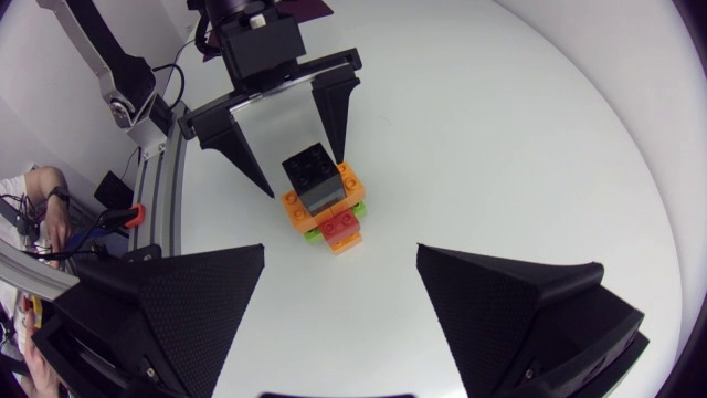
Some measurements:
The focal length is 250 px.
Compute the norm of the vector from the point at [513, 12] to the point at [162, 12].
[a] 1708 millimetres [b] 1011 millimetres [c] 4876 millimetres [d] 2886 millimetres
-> d
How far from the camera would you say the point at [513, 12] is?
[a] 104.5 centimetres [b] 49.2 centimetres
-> b
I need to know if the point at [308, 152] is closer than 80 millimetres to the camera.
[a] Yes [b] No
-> b
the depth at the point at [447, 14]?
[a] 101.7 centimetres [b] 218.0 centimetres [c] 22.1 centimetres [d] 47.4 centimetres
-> d
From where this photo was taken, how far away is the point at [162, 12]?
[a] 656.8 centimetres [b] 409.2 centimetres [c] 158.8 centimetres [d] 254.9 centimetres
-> c
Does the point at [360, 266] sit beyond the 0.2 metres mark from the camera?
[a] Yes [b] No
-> a
